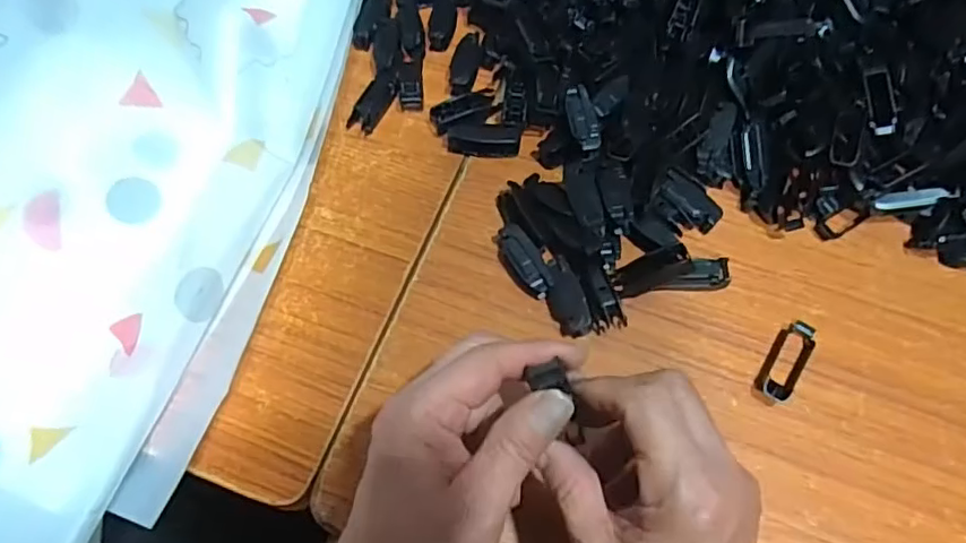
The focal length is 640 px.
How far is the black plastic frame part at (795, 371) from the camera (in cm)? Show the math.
Edge pixels: (804, 321), (766, 399)
True size ≈ 5.1 cm
Size in pixels = sqrt((804 - 766)^2 + (399 - 321)^2) = 87 px
Depth = focal length * true size / size in pixels = 640 * 5.1 / 87 = 37.5 cm
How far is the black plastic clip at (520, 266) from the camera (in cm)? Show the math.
Edge pixels: (499, 229), (546, 294)
True size ≈ 5.0 cm
Size in pixels = sqrt((546 - 499)^2 + (294 - 229)^2) = 80 px
Depth = focal length * true size / size in pixels = 640 * 5.0 / 80 = 40.0 cm
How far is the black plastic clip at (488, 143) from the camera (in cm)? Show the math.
Edge pixels: (445, 140), (521, 140)
True size ≈ 5.2 cm
Size in pixels = 521 - 445 = 76 px
Depth = focal length * true size / size in pixels = 640 * 5.2 / 76 = 43.8 cm
